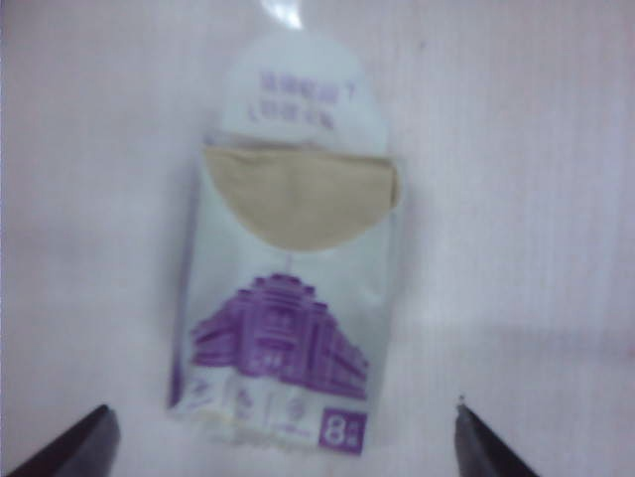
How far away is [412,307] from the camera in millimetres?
131

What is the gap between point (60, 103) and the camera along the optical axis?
14.6 centimetres

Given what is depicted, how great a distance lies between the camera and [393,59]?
0.437 feet

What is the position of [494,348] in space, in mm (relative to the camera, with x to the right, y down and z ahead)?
(48, 31, 128)

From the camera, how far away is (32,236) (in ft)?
0.481

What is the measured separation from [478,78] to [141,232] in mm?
112

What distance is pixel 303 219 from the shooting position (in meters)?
0.108

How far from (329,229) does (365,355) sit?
1.21 inches

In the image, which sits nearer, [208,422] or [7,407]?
[208,422]

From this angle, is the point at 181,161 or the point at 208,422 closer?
the point at 208,422

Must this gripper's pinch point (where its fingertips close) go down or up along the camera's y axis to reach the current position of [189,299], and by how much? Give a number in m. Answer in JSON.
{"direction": "up", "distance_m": 0.023}

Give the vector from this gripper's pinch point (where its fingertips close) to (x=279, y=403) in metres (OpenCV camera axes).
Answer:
(-0.002, 0.001, 0.013)

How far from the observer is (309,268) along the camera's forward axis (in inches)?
4.22

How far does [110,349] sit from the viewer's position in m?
0.142

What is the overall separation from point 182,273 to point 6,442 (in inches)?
3.23

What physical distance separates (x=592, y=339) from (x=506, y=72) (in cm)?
7.8

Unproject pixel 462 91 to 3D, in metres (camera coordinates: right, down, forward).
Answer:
(0.039, -0.043, 0.130)

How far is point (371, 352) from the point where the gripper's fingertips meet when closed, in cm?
2.5

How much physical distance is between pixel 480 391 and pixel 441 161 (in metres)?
0.066

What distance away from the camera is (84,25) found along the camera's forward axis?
14.6 cm

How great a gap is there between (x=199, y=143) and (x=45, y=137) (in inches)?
2.06

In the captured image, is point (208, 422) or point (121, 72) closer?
point (208, 422)

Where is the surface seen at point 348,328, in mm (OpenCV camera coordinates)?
(5, 21, 106)

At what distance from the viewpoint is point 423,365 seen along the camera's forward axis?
13.0cm

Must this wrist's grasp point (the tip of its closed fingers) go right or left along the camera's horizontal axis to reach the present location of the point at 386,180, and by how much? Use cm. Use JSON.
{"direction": "right", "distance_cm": 2.3}
